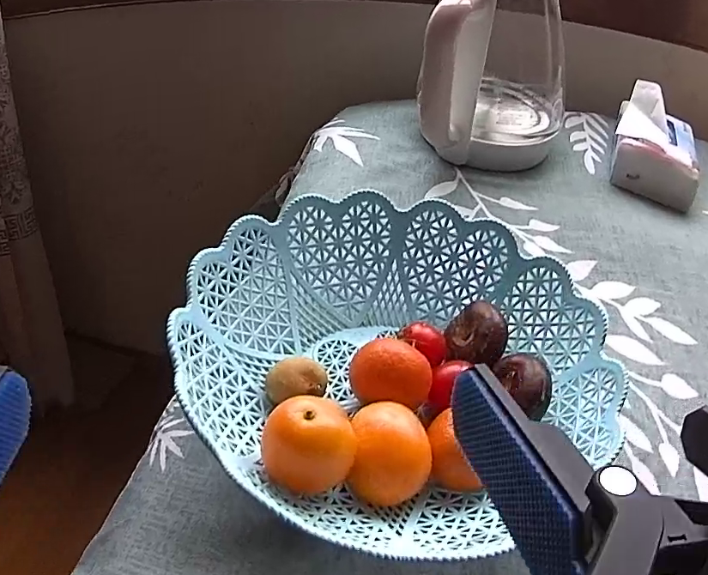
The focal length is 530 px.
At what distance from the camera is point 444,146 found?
0.446 meters

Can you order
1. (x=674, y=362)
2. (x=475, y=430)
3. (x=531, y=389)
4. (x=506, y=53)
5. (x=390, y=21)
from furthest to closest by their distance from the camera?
(x=390, y=21) > (x=506, y=53) > (x=674, y=362) > (x=531, y=389) > (x=475, y=430)

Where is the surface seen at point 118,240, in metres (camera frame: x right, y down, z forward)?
(-0.439, -0.084, 0.919)

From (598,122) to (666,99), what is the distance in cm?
17.0

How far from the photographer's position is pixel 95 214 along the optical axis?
89.0cm

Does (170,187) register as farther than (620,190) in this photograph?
Yes

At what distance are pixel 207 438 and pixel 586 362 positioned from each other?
189 mm

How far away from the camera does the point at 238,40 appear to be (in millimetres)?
667

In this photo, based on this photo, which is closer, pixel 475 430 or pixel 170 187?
pixel 475 430

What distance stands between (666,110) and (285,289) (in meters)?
0.648

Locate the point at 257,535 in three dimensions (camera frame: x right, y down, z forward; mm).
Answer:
(-35, 105, 202)

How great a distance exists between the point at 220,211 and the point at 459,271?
612 millimetres

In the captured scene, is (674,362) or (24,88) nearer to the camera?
(674,362)

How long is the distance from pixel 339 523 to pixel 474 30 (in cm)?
37.5

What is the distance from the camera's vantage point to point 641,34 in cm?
58.3

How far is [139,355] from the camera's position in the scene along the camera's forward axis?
112.4 centimetres

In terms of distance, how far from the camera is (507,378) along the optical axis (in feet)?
0.807

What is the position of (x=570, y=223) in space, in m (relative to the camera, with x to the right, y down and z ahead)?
(0.180, -0.047, 0.408)

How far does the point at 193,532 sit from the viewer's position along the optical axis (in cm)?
20.0

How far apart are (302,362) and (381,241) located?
103 mm

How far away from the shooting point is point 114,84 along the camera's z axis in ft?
2.391

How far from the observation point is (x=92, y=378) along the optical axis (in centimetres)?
109.5

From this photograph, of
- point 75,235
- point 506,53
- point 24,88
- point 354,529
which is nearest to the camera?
point 354,529
